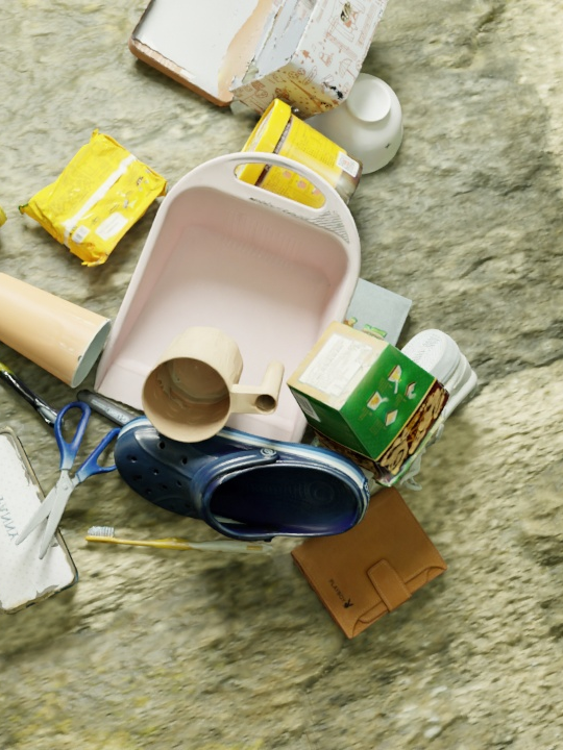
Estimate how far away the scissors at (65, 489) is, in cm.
93.0
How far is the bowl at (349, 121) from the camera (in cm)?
105.3
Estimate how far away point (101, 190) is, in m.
0.981
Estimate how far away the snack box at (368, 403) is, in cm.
90.4
